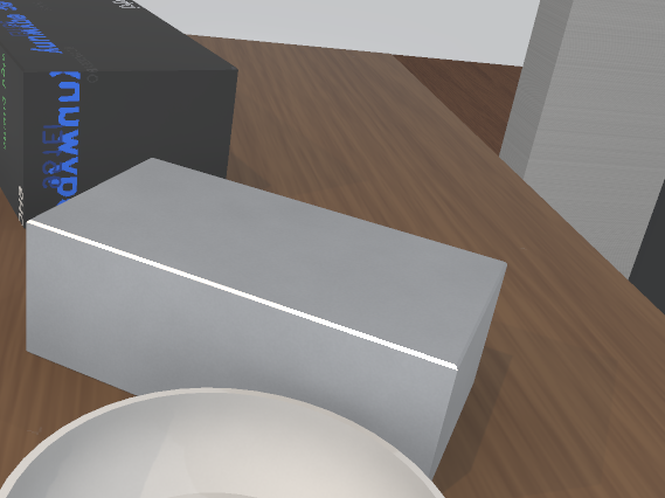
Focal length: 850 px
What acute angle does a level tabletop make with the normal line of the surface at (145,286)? about 0 deg
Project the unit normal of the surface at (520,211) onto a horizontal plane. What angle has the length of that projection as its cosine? about 90 deg
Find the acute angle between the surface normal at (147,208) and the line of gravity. about 0 deg
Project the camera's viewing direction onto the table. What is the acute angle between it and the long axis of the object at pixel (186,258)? about 74 deg
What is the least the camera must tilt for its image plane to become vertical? about 26 deg
